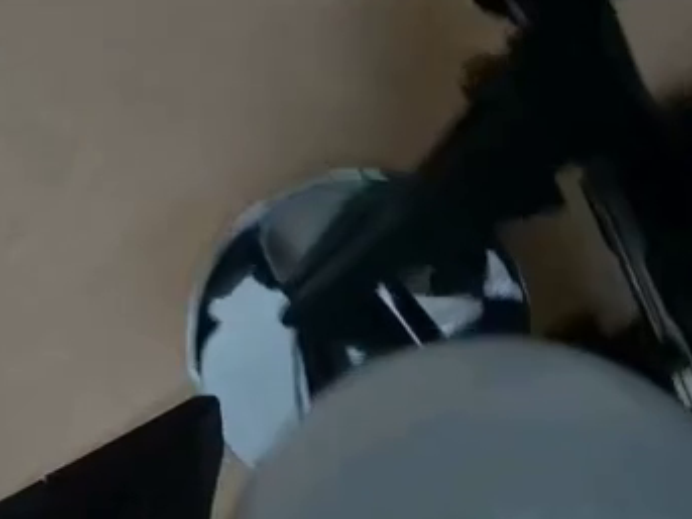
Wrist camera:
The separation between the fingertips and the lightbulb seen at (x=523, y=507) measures 4.9 cm.
